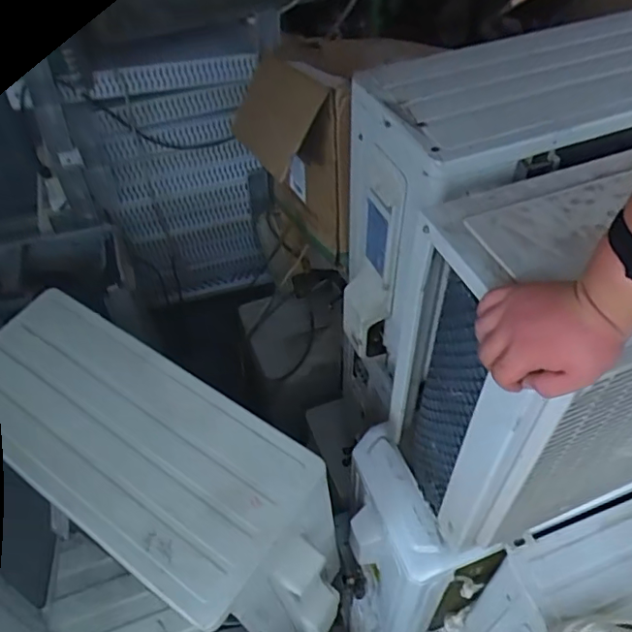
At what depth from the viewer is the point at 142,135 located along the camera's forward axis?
5.039ft

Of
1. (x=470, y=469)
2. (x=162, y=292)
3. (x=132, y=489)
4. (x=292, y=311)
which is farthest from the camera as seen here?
(x=162, y=292)

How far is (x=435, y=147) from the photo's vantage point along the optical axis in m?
0.701

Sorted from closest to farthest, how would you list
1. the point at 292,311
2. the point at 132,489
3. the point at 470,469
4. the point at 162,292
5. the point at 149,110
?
the point at 470,469, the point at 132,489, the point at 149,110, the point at 292,311, the point at 162,292

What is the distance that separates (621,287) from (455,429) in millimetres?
343

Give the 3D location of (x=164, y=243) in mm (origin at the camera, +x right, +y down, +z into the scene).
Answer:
(-481, -229, 1782)

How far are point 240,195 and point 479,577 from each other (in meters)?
1.250

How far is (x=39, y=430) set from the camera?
90.5cm

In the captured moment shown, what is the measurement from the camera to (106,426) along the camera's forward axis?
91.0 cm

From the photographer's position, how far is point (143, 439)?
895 millimetres

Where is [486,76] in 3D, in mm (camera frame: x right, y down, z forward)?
(250, -353, 827)

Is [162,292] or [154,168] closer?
[154,168]

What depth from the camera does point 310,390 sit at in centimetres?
166.2

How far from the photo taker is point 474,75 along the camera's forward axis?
831mm

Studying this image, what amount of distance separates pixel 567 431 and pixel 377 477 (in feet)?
1.474

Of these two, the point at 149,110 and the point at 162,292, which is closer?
the point at 149,110

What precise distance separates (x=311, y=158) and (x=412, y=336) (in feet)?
1.870

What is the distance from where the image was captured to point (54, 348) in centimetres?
99.8

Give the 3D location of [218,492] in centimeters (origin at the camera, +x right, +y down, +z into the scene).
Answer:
(-14.4, 26.2, 83.3)

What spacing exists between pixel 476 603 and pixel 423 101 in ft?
3.031

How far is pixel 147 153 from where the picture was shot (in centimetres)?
156.7

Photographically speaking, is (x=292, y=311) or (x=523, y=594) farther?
(x=292, y=311)

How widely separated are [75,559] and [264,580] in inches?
26.34
